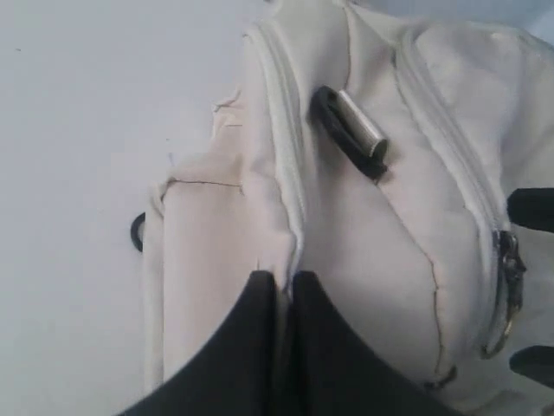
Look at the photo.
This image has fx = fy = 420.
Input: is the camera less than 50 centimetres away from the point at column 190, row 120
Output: Yes
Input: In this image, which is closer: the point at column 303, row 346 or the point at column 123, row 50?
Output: The point at column 303, row 346
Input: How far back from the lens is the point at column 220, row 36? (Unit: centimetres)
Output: About 46.4 centimetres
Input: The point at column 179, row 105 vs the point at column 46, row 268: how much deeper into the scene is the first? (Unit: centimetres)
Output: About 12.4 centimetres
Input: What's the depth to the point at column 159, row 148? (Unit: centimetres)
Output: About 34.2 centimetres
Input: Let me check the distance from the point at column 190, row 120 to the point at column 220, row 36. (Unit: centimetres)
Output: About 13.7 centimetres
